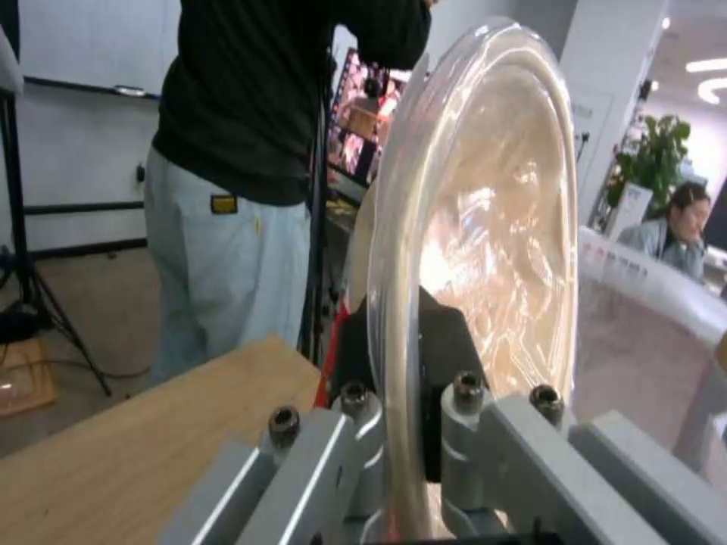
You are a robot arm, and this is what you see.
Prompt: Determine whether the spot at pixel column 666, row 247 is positioned at a distance of less than 76 cm from the camera. Return a boolean.
Response: False

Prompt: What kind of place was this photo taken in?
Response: It was taken indoors, in what looks like an office or workshop.

Prompt: For the spot at pixel column 135, row 306 and the spot at pixel column 33, row 374, whose distance to the camera is larger?
Response: The spot at pixel column 135, row 306.

Prompt: What's the distance from my viewpoint to the point seen at column 492, row 219? Measure in centimetres.
Response: 19.3 cm.

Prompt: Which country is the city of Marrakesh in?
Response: Marrakesh is in Morocco.

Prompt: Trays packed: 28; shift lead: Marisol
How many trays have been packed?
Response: 28 trays

Prompt: How much deeper does the spot at pixel column 79, row 499 sit in the image than the spot at pixel column 450, row 200? Measure in centimetres.
Response: 18.1 cm.

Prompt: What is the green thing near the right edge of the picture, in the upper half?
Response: It is a leafy plant.

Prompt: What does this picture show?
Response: A gripper holds a clear, shiny plastic-looking object upright near a wooden surface, with a standing person and a seated person in the background.

